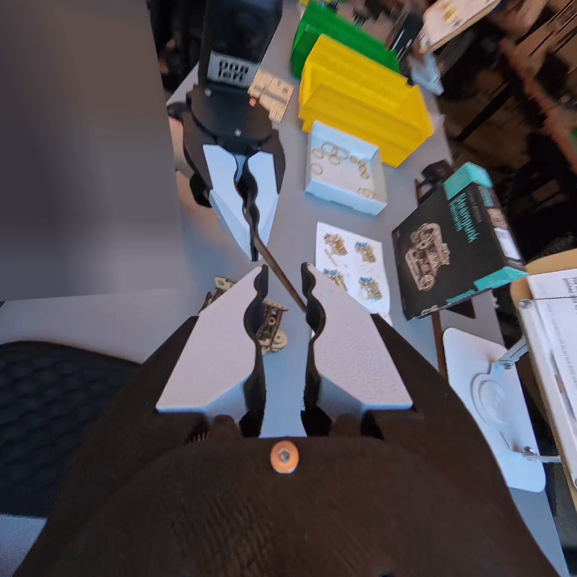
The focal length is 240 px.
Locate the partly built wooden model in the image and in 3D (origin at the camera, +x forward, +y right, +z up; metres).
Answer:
(270, 325), at (0.276, -0.021, -0.042)

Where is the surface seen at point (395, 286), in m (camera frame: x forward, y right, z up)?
(0.451, 0.199, 0.004)

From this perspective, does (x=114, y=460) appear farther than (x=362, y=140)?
No

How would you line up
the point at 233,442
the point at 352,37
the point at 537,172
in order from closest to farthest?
the point at 233,442 → the point at 352,37 → the point at 537,172

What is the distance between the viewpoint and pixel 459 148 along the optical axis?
8.929 feet

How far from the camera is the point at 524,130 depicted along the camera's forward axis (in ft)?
9.816

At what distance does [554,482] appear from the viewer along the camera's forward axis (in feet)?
1.390

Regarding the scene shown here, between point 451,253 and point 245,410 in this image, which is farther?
point 451,253

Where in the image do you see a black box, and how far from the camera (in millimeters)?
(453, 249), 357 millimeters

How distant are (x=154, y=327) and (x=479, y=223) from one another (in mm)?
441

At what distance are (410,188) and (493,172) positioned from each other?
3023 mm

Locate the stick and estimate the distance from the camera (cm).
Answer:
(278, 274), 17.4 cm

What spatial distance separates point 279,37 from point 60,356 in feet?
3.226

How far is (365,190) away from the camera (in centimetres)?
54.5

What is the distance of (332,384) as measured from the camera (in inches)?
2.70

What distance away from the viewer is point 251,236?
0.200 m

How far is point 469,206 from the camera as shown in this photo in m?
0.345

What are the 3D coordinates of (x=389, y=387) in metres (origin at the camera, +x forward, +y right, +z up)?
(0.068, 0.028, -0.028)

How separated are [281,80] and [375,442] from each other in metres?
0.821

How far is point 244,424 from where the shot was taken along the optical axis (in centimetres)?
27.8
